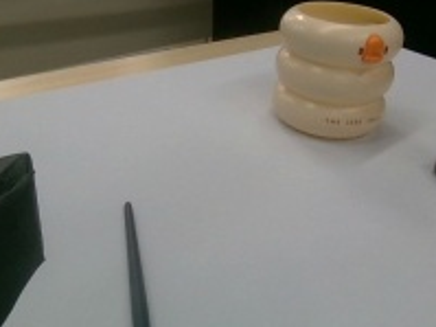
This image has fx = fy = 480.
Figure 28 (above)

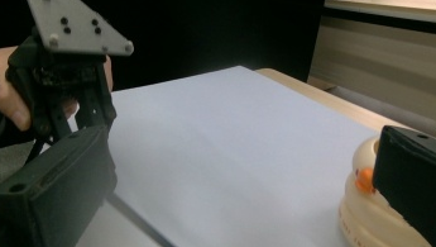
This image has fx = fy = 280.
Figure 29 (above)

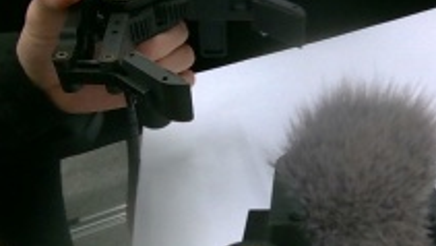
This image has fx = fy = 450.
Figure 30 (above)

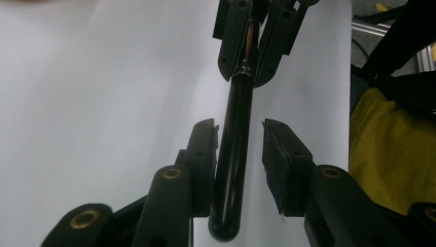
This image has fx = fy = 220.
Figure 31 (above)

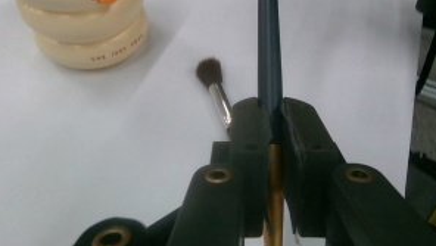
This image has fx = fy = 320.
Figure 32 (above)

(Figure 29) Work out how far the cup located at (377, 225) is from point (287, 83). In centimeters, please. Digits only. 50.4
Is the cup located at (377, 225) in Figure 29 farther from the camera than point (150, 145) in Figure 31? Yes.
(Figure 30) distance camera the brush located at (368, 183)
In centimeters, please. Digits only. 7.2
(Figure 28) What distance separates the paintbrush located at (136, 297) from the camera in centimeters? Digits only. 24.0
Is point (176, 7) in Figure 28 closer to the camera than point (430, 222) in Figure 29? No.
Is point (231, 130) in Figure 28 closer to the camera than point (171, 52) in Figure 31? No.
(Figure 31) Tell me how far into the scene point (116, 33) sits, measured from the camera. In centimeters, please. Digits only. 19.4
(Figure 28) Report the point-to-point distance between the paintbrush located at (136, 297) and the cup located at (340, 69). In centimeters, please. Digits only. 23.8
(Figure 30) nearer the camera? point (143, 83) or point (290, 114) point (143, 83)
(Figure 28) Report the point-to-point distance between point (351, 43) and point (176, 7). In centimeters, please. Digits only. 156.4
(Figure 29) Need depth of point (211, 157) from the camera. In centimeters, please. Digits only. 39.5
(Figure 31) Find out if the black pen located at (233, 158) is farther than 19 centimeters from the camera No.
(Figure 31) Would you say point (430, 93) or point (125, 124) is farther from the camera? point (430, 93)
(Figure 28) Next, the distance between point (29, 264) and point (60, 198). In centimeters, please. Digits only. 23.5
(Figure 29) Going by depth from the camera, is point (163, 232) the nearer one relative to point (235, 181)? Yes.
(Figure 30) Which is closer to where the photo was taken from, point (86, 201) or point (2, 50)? point (2, 50)
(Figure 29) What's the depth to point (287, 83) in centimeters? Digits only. 69.8
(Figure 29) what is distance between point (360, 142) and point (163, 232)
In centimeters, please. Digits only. 32.4
